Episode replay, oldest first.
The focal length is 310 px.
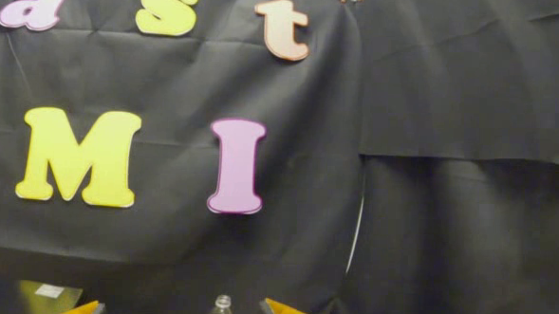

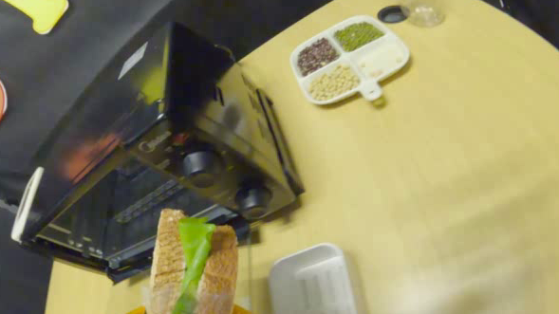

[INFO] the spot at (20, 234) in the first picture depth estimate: 55.5 cm
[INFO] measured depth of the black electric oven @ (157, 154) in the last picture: 21.3 cm
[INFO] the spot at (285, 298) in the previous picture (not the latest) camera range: 86.1 cm
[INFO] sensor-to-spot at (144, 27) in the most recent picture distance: 50.3 cm
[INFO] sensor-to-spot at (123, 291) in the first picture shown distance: 66.5 cm
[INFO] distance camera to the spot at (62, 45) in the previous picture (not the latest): 64.6 cm
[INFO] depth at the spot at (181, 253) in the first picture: 74.4 cm
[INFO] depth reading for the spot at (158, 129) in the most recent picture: 19.8 cm
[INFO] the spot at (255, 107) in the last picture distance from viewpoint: 34.4 cm
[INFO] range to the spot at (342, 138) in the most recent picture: 34.7 cm
